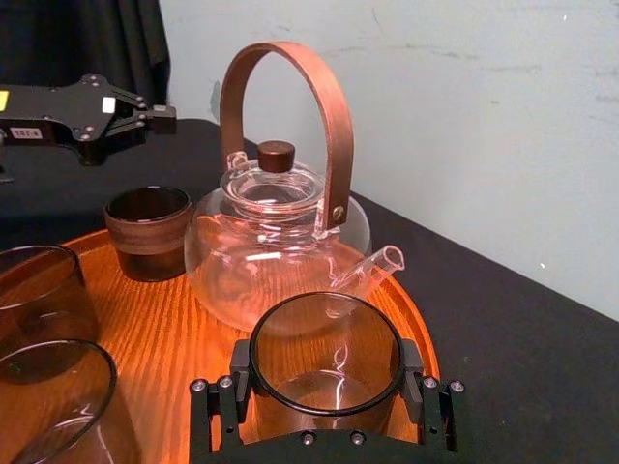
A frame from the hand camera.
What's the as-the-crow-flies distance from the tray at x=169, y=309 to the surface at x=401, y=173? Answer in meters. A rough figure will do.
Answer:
About 0.30 m.
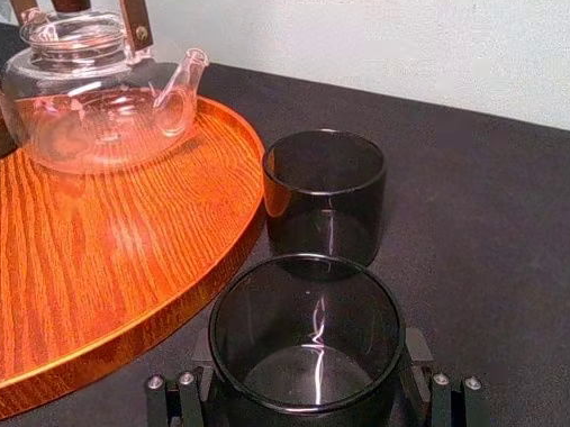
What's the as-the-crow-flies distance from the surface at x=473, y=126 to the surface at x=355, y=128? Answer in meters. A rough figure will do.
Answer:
About 0.10 m.
